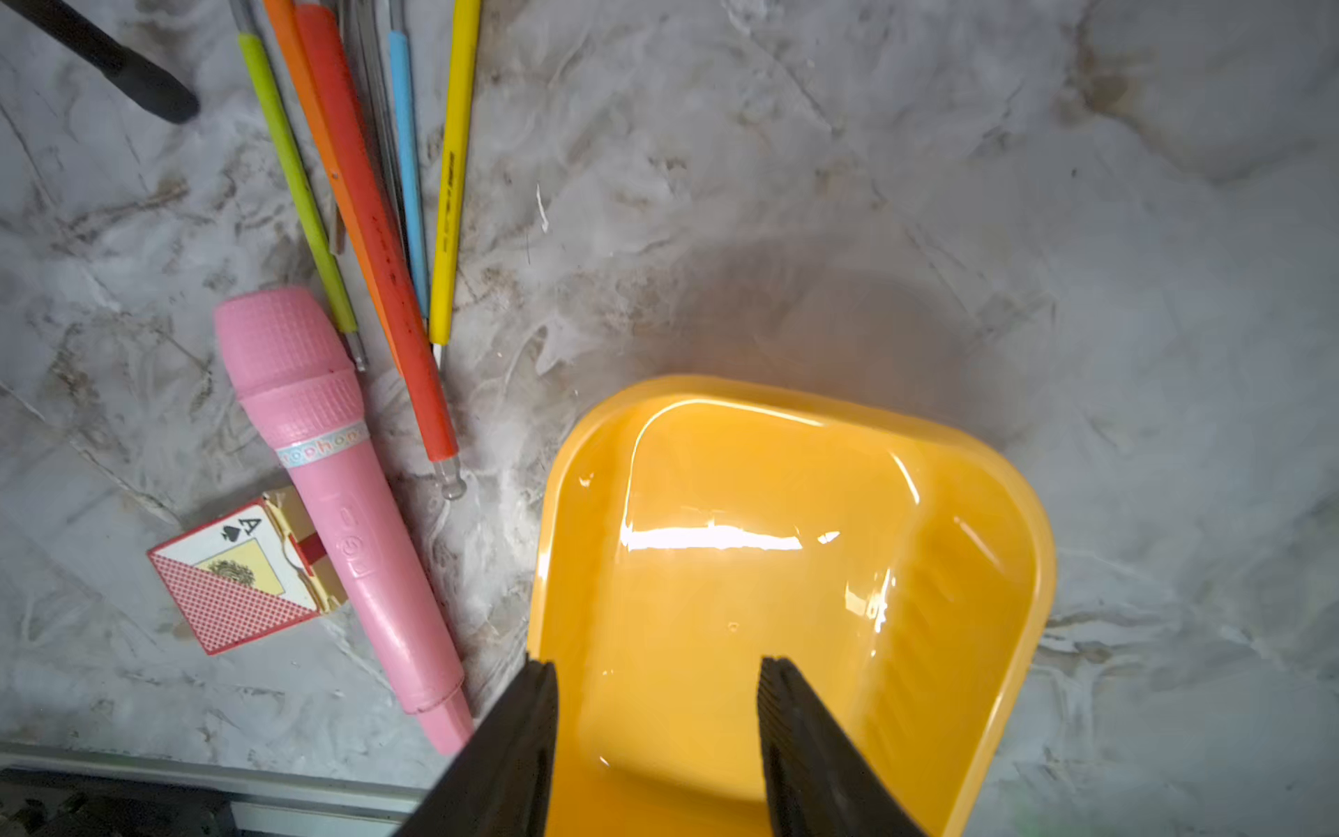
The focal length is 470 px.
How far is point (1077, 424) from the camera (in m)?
0.194
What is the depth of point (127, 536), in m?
0.281
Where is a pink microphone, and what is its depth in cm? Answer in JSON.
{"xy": [290, 367], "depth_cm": 19.8}
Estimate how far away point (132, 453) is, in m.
0.267
